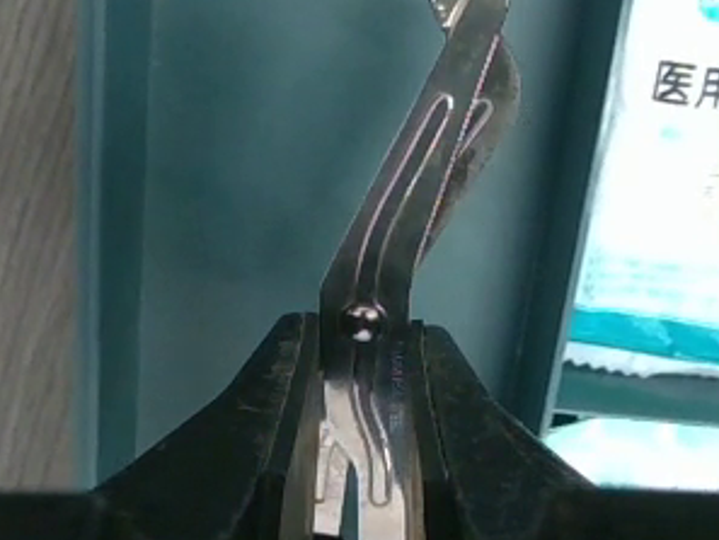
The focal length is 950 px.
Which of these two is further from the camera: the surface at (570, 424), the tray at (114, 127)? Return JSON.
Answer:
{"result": "surface at (570, 424)"}
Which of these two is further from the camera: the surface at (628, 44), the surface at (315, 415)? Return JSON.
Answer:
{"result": "surface at (628, 44)"}
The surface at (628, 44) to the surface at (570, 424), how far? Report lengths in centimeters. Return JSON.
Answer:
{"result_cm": 7.0}
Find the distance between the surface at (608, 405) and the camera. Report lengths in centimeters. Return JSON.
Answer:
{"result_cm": 16.8}
